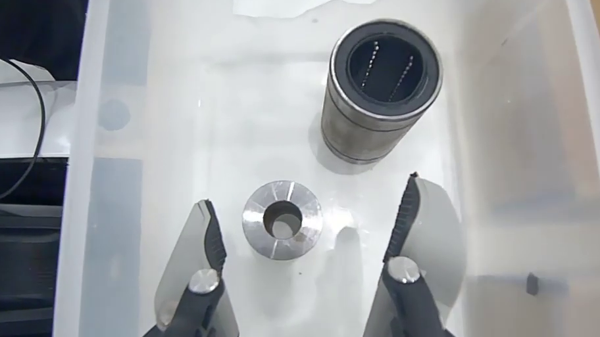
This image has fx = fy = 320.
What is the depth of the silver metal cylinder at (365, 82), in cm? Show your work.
Physical span ≈ 4.9 cm
Edge pixels: (332, 53), (413, 124)
Span in the image = √((413 − 332)² + (124 − 53)²) = 108 px
Distance = focal length × physical span / span in the image = 320 × 4.9 / 108 = 14.5 cm
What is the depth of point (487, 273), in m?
0.176
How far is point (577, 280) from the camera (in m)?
0.118
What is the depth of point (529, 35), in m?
0.140
